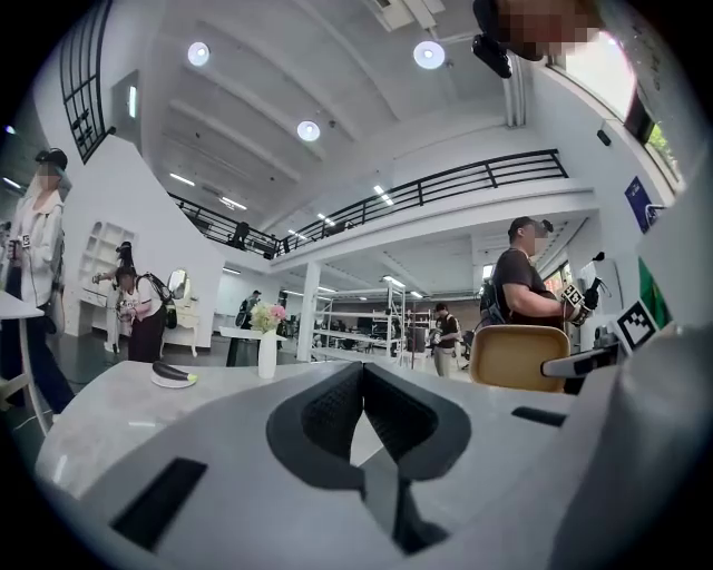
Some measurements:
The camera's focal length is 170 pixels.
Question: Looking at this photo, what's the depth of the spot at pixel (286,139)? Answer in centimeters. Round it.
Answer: Close to 404 centimeters.

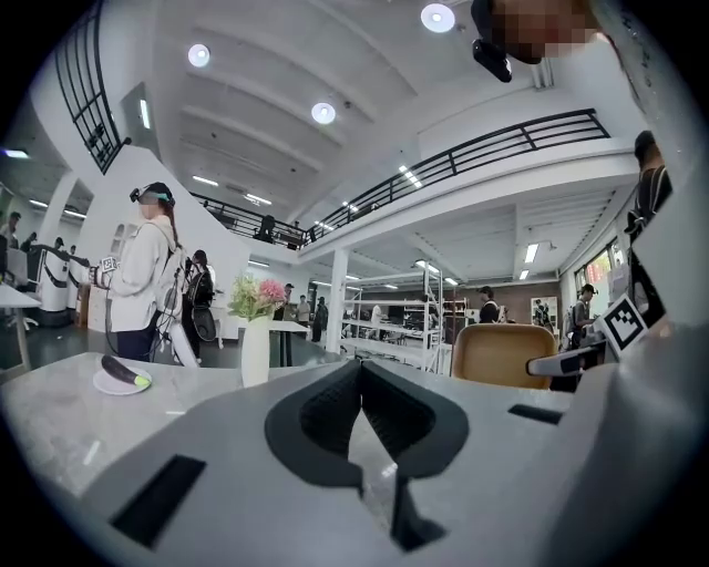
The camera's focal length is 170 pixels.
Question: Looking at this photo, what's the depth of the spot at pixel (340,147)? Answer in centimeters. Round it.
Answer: Close to 463 centimeters.

